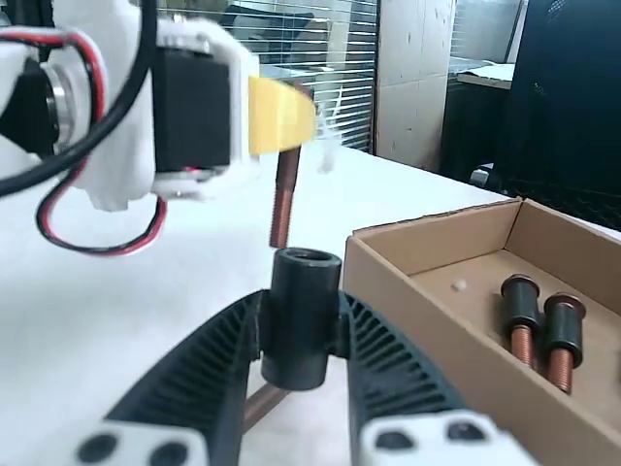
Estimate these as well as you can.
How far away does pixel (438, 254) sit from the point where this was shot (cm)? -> Roughly 28.7cm.
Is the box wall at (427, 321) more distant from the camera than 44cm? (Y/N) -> N.
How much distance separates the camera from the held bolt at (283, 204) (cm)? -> Roughly 20.0cm.
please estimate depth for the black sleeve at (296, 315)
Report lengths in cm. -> Roughly 12.1cm.
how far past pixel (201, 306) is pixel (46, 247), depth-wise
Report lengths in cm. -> Roughly 4.8cm.
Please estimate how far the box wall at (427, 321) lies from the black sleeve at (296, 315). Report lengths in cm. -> Roughly 10.0cm.
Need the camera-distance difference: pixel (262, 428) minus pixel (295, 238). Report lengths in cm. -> Roughly -15.2cm.
